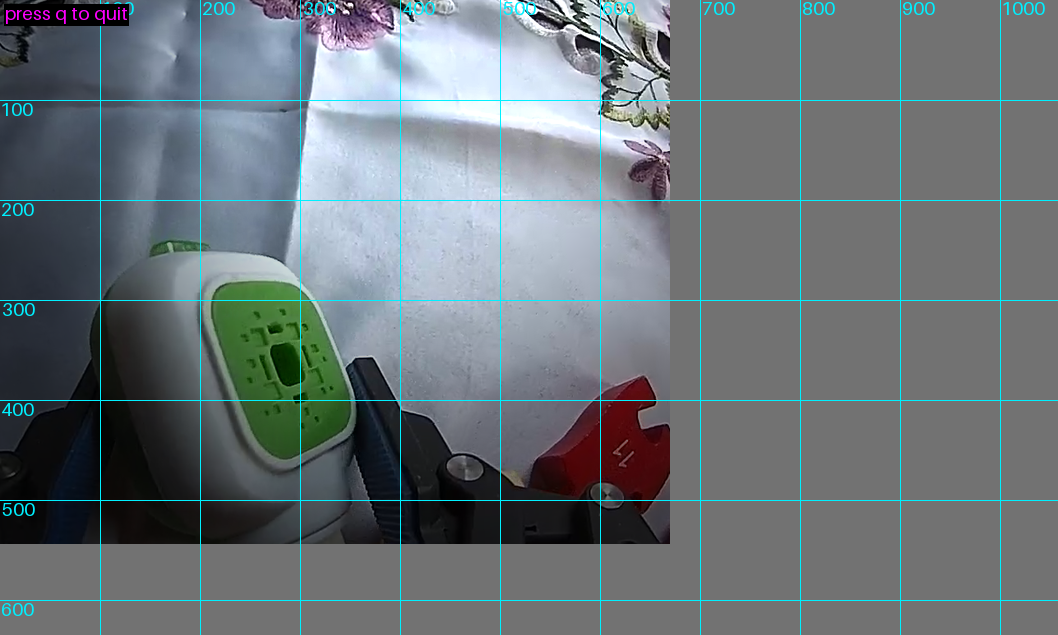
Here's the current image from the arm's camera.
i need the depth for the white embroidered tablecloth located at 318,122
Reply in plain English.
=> Estimated at 15.6 centimeters.
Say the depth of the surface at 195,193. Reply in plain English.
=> I'd say 14.5 centimeters.
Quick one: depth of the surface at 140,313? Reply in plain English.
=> Close to 8.4 centimeters.
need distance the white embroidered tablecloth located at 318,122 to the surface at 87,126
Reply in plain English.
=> Somewhere around 7.8 centimeters.
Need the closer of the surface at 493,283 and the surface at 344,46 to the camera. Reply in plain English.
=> The surface at 493,283, I think.
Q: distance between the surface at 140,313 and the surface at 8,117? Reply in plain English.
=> Around 12.3 centimeters, point to point.
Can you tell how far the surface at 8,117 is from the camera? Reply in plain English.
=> 14.9 centimeters.
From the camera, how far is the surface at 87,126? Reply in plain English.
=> About 15.0 centimeters from the camera.
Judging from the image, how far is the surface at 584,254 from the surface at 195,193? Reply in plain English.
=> ~12.3 centimeters
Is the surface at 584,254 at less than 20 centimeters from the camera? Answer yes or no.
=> Yes.
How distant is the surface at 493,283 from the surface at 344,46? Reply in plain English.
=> Best guess: 9.7 centimeters.
